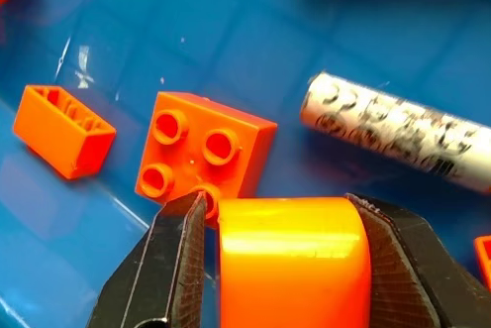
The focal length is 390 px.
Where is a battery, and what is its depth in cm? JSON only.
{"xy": [409, 132], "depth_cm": 9.5}
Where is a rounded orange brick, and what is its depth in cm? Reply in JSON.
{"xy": [295, 286], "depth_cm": 8.2}
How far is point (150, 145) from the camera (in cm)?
12.3
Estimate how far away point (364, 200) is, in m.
0.094
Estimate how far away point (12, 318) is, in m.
0.092
